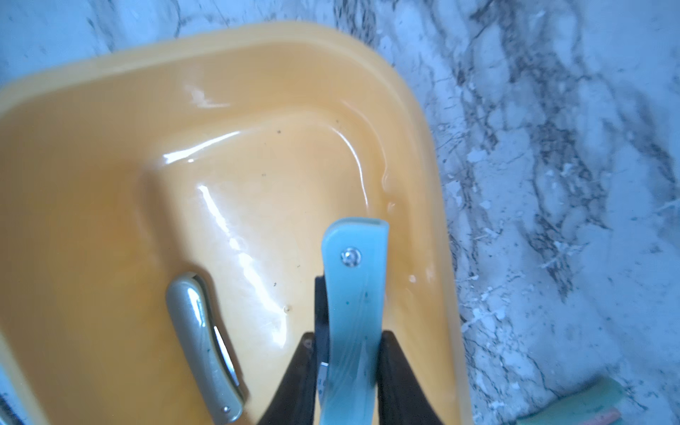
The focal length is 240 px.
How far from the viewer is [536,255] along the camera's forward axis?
16.9 centimetres

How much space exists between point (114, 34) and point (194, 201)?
0.089 meters

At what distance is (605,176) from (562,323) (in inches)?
4.10

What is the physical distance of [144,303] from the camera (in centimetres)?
13.7

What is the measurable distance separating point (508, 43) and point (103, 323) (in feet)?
0.875

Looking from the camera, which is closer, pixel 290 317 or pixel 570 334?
pixel 290 317

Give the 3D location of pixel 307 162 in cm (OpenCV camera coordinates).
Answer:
(-2.0, -2.7, 14.3)

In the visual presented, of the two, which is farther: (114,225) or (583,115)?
(583,115)

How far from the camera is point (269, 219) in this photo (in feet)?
0.481

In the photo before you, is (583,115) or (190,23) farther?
(583,115)

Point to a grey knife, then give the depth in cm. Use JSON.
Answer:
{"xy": [204, 349], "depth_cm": 14.6}

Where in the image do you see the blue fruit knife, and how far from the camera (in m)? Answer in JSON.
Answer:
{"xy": [355, 280], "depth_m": 0.074}

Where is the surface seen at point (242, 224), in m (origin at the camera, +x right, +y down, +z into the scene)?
(-0.060, 0.007, 0.146)

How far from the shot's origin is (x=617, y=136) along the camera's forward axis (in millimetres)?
159

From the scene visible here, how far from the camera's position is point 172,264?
0.145 metres

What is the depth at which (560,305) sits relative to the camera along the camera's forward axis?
0.177 metres

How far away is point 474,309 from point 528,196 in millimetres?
82

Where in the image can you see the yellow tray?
[110, 110]

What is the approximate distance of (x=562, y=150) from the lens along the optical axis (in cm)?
15.7

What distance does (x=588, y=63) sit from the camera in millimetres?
149
